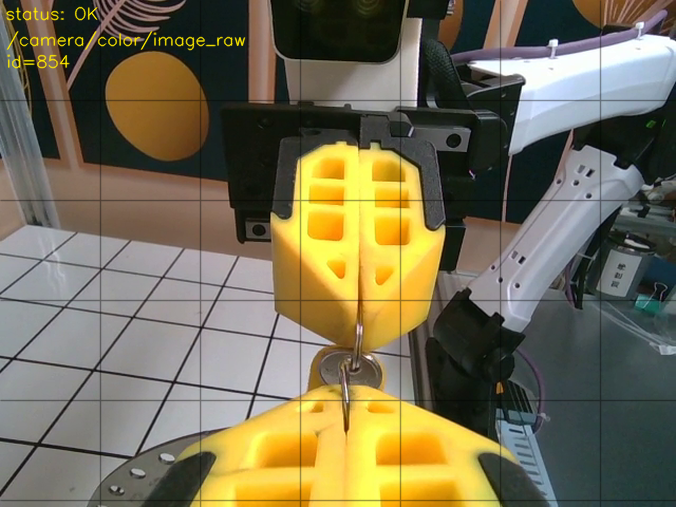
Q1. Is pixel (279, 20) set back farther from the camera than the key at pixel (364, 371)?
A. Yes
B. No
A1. A

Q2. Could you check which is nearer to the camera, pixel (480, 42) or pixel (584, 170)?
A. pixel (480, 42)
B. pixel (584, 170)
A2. B

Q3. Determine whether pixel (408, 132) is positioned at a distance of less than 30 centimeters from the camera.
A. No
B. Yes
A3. B

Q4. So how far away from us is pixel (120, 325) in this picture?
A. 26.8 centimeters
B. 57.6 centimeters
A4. B

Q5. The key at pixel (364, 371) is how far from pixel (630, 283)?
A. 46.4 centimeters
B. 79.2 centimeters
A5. B

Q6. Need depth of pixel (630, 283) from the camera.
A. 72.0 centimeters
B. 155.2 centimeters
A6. A

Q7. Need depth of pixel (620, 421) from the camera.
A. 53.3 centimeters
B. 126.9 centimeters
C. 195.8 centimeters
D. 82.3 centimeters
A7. A

